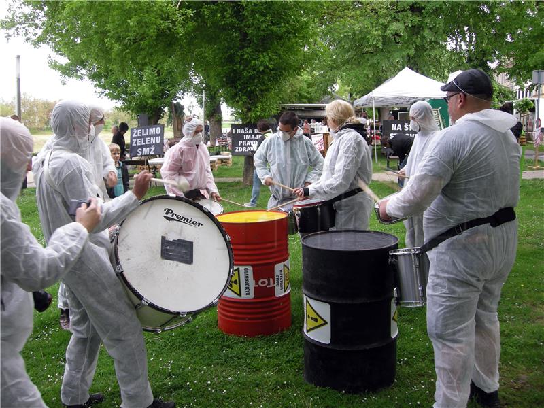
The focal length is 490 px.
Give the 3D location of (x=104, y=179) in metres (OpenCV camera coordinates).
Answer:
(-1.95, -0.29, 5.75)

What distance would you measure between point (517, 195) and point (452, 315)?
837mm

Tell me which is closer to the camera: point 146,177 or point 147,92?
point 146,177

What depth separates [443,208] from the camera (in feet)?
9.77

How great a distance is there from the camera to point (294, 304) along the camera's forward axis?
17.9 ft

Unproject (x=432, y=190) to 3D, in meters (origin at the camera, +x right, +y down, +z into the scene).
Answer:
(0.93, -0.08, 2.86)

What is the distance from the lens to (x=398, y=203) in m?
3.01

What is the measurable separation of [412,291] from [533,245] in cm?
518

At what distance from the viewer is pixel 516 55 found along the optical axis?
686 inches

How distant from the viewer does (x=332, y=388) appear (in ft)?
11.9

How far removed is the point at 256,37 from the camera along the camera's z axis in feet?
39.3

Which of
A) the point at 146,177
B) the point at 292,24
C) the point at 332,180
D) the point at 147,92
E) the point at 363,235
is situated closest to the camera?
the point at 146,177

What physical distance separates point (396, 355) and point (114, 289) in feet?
6.99

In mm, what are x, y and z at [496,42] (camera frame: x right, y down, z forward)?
(8584, -6169, 18875)

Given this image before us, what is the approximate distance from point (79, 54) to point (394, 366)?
13375mm

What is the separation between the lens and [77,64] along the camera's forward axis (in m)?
22.8

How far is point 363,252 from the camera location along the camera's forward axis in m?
3.30

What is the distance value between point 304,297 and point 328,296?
336 mm

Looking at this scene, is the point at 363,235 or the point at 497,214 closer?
the point at 497,214

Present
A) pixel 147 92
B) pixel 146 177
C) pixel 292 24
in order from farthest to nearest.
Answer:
pixel 147 92, pixel 292 24, pixel 146 177

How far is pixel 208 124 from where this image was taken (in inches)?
1658

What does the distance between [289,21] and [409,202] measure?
387 inches

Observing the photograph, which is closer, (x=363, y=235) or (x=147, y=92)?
(x=363, y=235)
